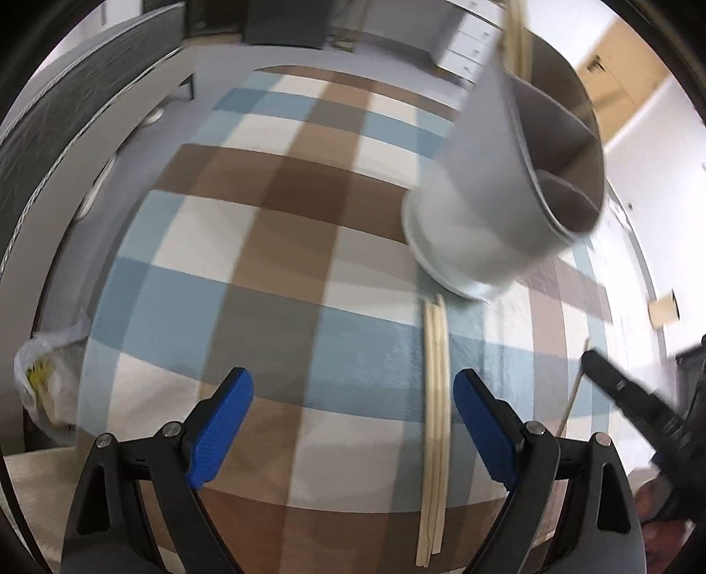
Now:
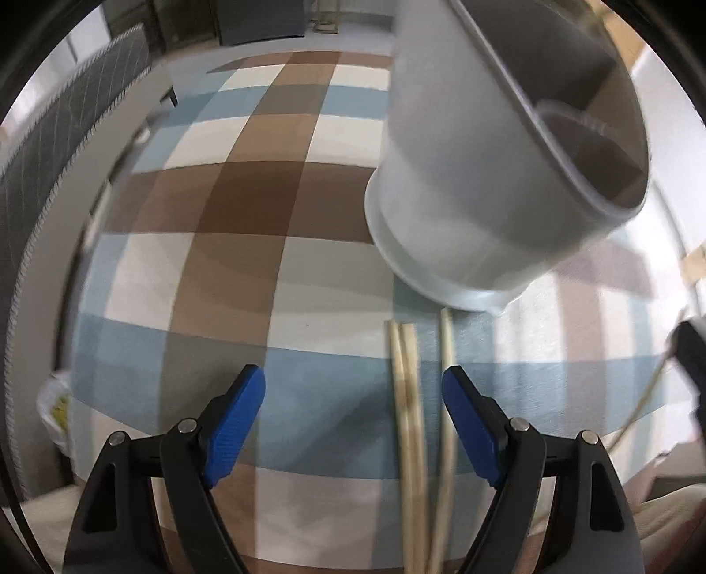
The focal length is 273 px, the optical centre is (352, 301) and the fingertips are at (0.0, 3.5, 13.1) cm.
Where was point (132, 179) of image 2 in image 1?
[189, 148]
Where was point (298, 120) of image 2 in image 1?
[345, 136]
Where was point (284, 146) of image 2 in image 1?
[334, 155]
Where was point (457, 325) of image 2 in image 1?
[460, 308]
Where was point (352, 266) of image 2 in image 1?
[389, 256]
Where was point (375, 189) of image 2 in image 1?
[416, 205]
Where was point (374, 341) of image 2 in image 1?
[407, 313]
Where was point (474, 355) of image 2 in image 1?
[469, 334]
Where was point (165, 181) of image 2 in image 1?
[224, 157]
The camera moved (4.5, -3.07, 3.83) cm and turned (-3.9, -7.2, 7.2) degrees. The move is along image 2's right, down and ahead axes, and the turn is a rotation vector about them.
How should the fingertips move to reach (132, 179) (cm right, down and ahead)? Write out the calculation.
Same point in image 1: (189, 148)
Lens distortion: too large to triangulate
Depth: about 16.1 cm
Right of the camera: about -19.2 cm
Down from the camera: about -10.6 cm
Offset = (right, down, depth) - fingertips = (-19.2, -10.6, 16.1) - (0.0, 3.5, 13.1) = (-19.2, -14.1, 3.0) cm
Between the fingers? no
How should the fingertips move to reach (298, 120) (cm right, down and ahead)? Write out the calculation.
Same point in image 1: (345, 136)
Lens distortion: too large to triangulate
Depth: about 18.7 cm
Right of the camera: about -4.5 cm
Down from the camera: about -15.0 cm
Offset = (right, down, depth) - fingertips = (-4.5, -15.0, 18.7) - (0.0, 3.5, 13.1) = (-4.5, -18.5, 5.6) cm
Between the fingers? no
